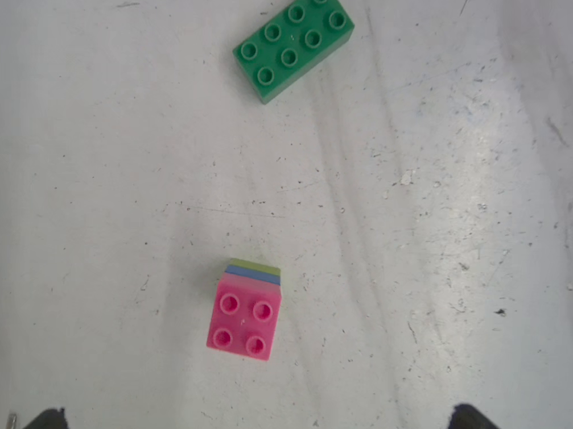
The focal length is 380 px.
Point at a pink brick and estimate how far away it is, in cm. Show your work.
Location: (247, 299)
Edges: (212, 310), (276, 323)
Span in pixels = √((276 − 212)² + (323 − 310)²) = 65 px
Actual span ≈ 3.0 cm
Distance from the camera = focal length × actual span / span in pixels = 380 × 3.0 / 65 = 17.5 cm
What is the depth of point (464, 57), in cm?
22.0
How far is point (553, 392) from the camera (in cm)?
23.2
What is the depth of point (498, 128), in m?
0.222
